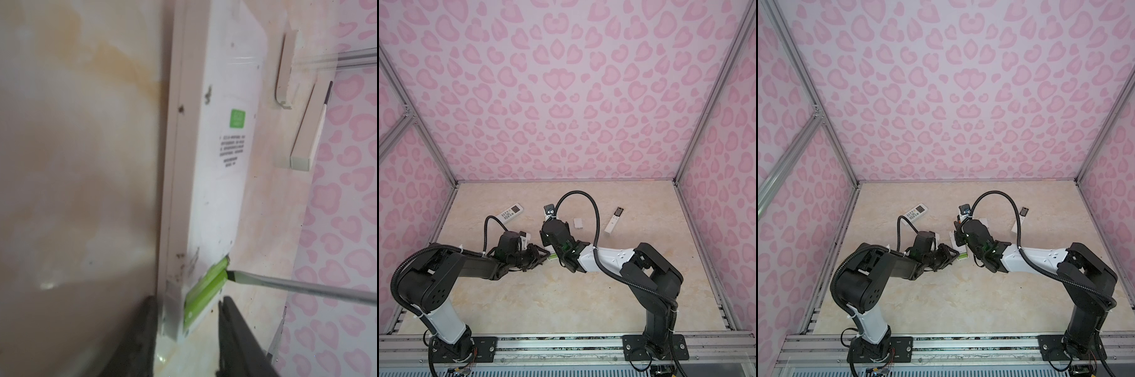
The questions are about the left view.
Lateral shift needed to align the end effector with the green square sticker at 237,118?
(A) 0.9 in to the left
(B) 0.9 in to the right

(B) 0.9 in to the right

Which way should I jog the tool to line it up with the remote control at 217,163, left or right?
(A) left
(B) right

(B) right

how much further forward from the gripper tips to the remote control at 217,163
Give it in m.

0.016 m

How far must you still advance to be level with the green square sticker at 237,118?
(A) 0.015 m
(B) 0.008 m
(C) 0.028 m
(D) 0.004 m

(C) 0.028 m

